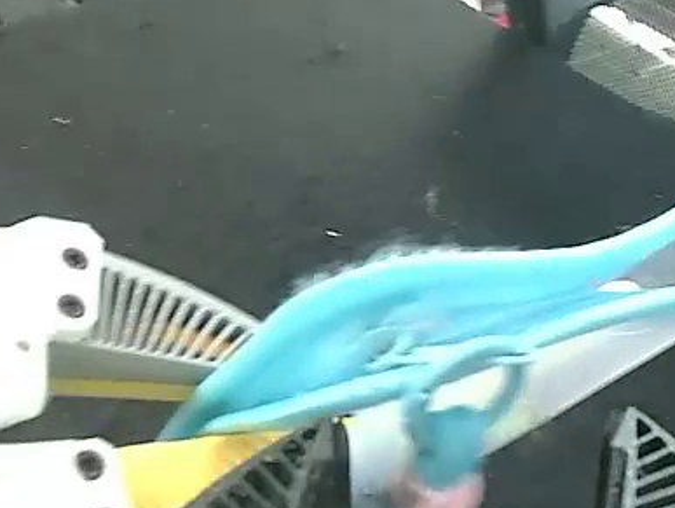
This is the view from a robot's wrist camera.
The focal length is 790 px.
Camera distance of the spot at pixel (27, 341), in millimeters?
Roughly 145mm.
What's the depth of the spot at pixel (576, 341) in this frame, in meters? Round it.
About 0.17m from the camera.
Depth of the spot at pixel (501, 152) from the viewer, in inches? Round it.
The spot at pixel (501, 152) sits about 19in away.
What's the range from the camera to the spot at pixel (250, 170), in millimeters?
Approximately 475mm.
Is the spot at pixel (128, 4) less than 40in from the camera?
yes
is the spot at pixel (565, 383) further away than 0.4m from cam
no
